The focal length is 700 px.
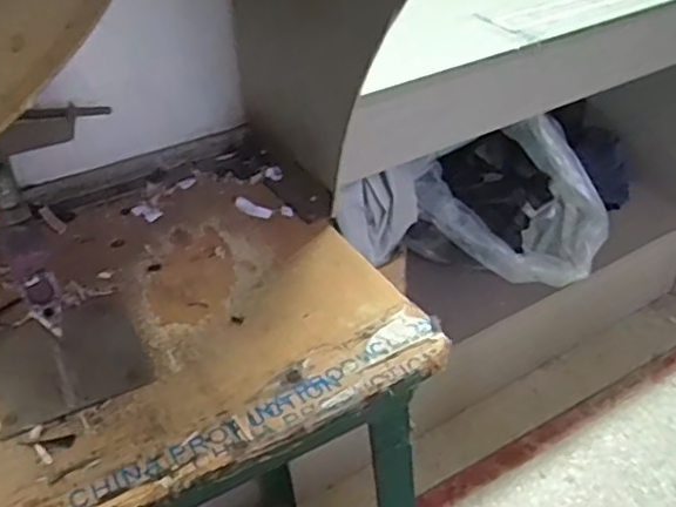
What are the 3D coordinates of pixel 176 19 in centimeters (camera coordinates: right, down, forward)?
(-15.1, -21.9, 65.1)

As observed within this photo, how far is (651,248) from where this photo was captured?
167.1 cm

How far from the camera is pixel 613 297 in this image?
1.664 m

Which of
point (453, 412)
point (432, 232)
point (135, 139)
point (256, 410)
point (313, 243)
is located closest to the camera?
point (256, 410)

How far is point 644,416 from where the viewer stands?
141.3 cm

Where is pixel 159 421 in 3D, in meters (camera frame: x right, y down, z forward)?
(-0.116, 0.109, 0.449)

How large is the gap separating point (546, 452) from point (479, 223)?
1.591 ft

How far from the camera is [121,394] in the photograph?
468 mm

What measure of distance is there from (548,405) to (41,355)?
124.7cm

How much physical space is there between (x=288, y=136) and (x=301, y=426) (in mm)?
300

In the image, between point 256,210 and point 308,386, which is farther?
point 256,210

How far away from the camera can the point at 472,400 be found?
1.556 m

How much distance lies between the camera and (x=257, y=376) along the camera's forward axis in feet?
1.568

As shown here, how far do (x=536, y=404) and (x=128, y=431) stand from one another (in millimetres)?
1233

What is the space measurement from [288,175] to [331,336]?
210mm

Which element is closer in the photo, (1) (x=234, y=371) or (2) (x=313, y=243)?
(1) (x=234, y=371)

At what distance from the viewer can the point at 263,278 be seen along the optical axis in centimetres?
56.3

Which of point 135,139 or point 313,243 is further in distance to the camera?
point 135,139

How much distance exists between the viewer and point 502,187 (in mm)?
1264

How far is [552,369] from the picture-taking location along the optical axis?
153.3cm

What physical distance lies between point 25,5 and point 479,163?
106.4 cm

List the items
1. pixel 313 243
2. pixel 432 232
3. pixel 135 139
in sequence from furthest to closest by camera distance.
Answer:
pixel 432 232 → pixel 135 139 → pixel 313 243

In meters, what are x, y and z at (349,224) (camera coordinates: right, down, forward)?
(0.015, -0.039, 0.946)
